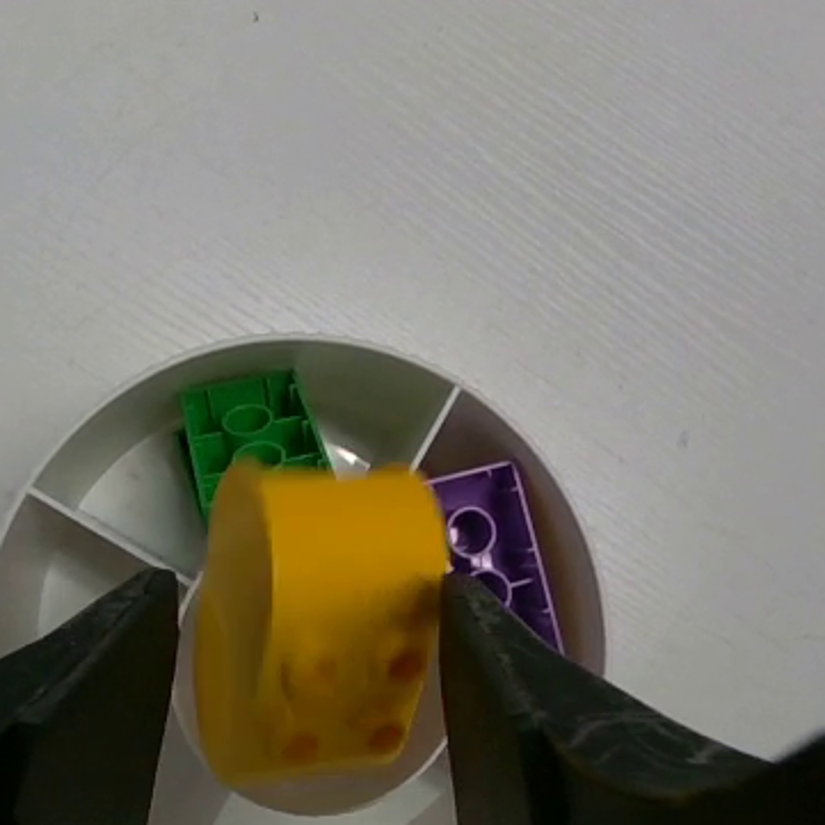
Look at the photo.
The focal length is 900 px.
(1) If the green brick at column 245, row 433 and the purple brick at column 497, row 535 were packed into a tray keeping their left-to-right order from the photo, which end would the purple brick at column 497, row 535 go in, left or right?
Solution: Right.
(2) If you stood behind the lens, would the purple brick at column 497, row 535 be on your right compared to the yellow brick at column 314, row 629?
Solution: Yes.
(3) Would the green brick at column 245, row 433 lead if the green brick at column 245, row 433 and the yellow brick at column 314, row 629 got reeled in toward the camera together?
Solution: No.
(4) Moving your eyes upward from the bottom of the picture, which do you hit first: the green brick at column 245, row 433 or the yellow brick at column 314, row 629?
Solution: The yellow brick.
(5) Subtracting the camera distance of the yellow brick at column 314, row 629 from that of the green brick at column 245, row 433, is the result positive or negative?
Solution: Positive.
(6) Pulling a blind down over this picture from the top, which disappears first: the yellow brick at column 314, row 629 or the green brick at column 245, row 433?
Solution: The green brick.
